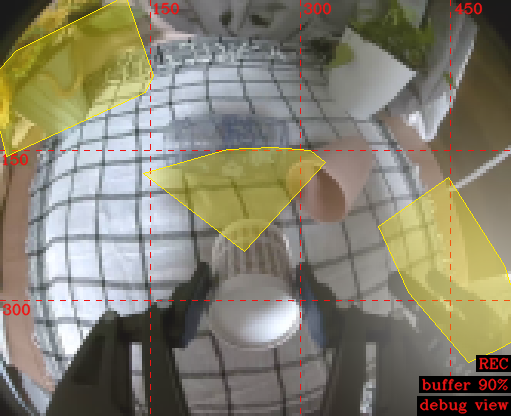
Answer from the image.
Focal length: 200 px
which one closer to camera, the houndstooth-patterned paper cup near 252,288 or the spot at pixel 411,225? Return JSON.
{"result": "houndstooth-patterned paper cup near 252,288"}

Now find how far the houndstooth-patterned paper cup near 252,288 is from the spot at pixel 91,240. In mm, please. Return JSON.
{"result_mm": 211}

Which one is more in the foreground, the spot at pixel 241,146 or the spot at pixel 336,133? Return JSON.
{"result": "spot at pixel 241,146"}

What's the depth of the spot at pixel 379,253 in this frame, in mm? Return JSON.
{"result_mm": 221}

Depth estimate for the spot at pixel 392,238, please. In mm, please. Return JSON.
{"result_mm": 231}

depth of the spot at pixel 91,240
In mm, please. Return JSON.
{"result_mm": 175}

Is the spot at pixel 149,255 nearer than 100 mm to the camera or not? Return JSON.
{"result": false}

